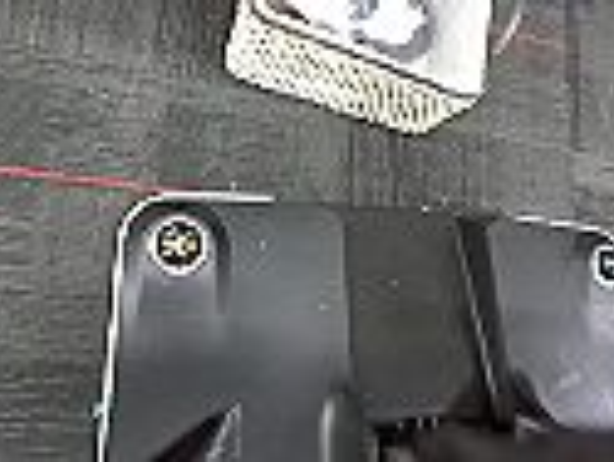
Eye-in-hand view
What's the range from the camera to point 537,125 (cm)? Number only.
96.7
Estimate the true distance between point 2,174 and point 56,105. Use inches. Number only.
5.0
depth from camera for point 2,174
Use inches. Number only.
24.1
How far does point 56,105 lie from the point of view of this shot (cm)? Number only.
65.1
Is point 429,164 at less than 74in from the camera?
yes
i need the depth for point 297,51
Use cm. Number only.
65.5
